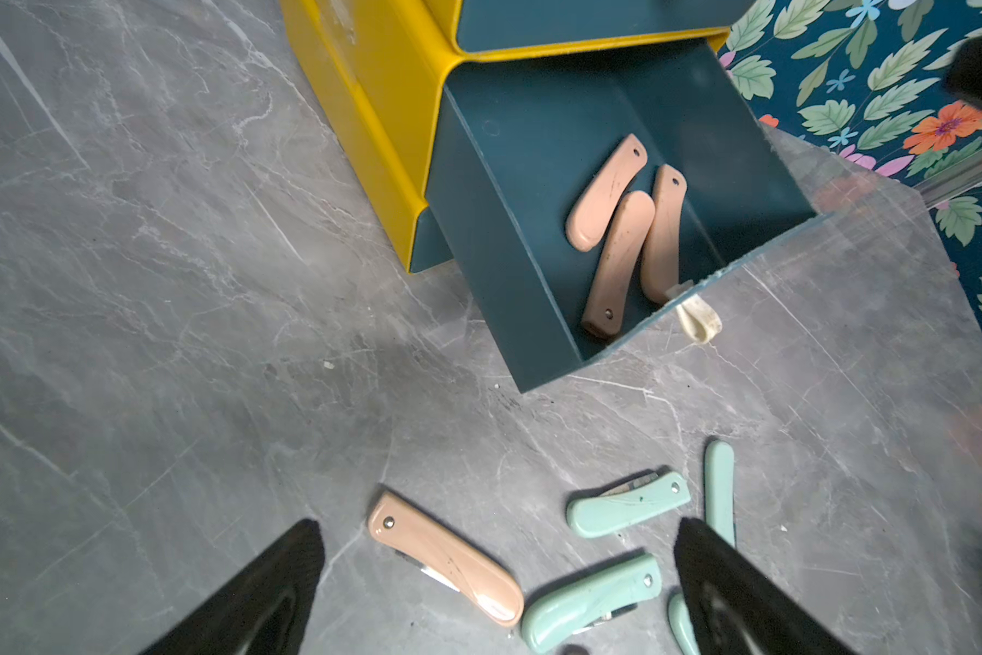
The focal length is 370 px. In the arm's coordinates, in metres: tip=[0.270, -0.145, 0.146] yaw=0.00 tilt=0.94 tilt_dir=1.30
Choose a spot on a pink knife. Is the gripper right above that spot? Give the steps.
Pink knife: at (448, 558)
Going straight down, the gripper lands at: (428, 521)
Error right in the picture ≈ 0.012 m
Error up in the picture ≈ -0.018 m
Picture right, in the arm's axes = (cos(yaw), sin(yaw)) = (cos(0.00), sin(0.00)) = (1.000, 0.000)
Picture up, in the arm's axes = (-sin(yaw), cos(yaw)) = (0.000, 1.000)
Move = error right × picture right + error up × picture up = 0.012 × (1.000, 0.000) + (-0.018) × (0.000, 1.000) = (0.012, -0.018) m
Goal = tip + move = (0.270, -0.145) + (0.012, -0.018) = (0.282, -0.163) m
Length of the move = √(0.012² + (-0.018)²) = 0.022 m
Lined up (within 0.02 m)? 0.022 ≥ 0.02, so no
